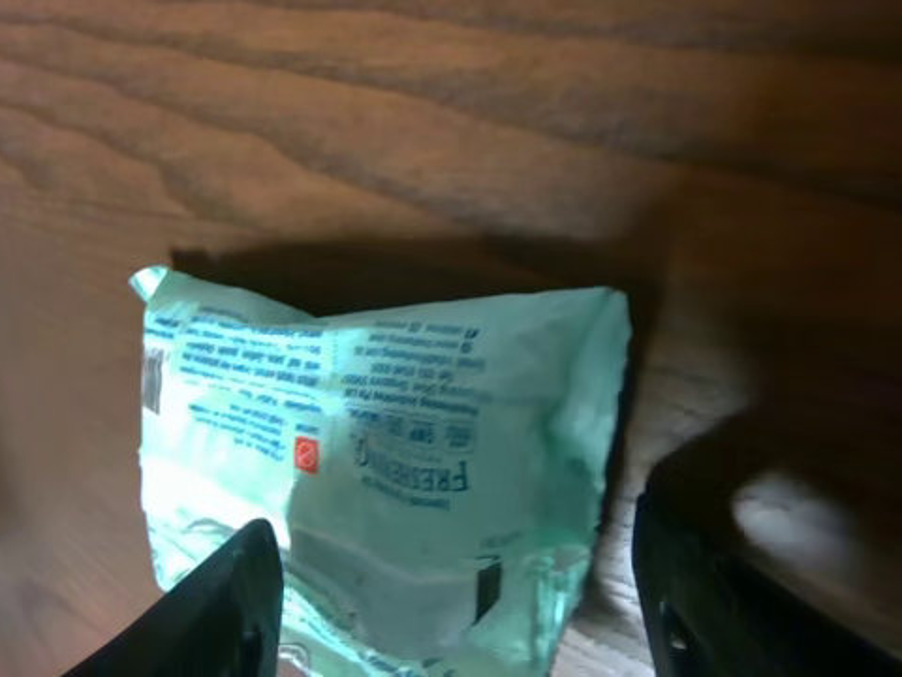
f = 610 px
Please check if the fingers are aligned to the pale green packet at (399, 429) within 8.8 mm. no
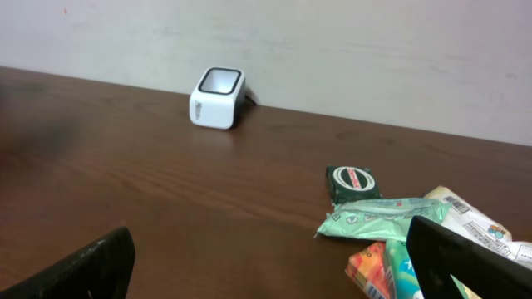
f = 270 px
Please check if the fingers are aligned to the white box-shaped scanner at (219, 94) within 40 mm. no
